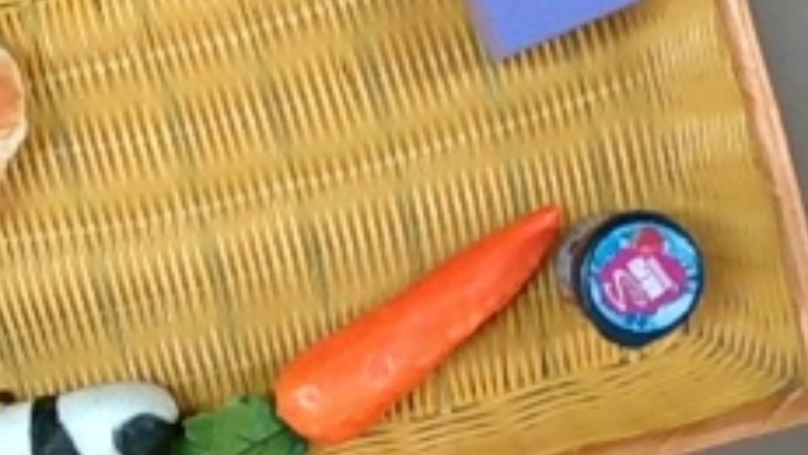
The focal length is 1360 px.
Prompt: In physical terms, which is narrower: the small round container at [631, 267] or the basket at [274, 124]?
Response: The small round container

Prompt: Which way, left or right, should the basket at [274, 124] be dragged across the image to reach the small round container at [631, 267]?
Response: Right

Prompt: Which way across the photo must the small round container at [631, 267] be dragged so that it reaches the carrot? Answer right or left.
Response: Left

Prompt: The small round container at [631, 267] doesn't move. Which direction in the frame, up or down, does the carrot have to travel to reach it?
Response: Up

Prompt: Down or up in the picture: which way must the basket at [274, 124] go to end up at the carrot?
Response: Down

